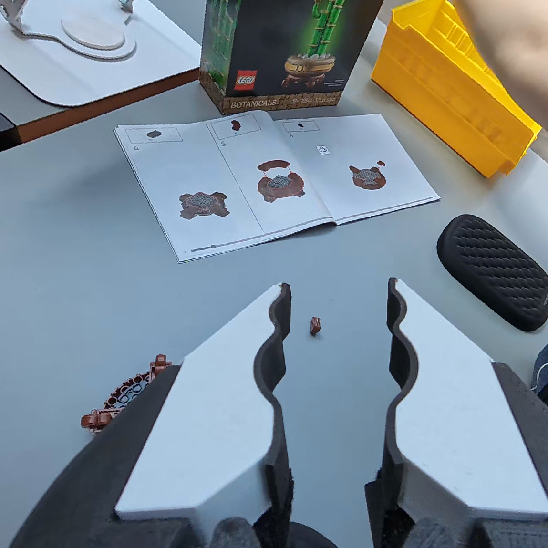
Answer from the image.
Question: Identify whichever of the spot at (233, 157) and the spot at (118, 232) lies farther from the camera.
Answer: the spot at (233, 157)

Question: Give an estimate of the distance between the spot at (160, 333) and the spot at (530, 100).
Answer: about 497 mm

Question: camera to the spot at (357, 544) distance pls
Answer: about 286 mm

Question: If you measured from the camera, how much farther would the spot at (530, 100) be than the spot at (160, 333)?
Answer: about 97 mm

Question: Kindly provide the distance between the spot at (118, 232) and the spot at (95, 36).
Answer: about 268 mm

Question: The spot at (95, 36) or the spot at (144, 465): which one is nearer the camera?
Answer: the spot at (144, 465)

Question: Estimate the real-world distance between the spot at (357, 544) and the spot at (233, 157).
Answer: about 423 mm

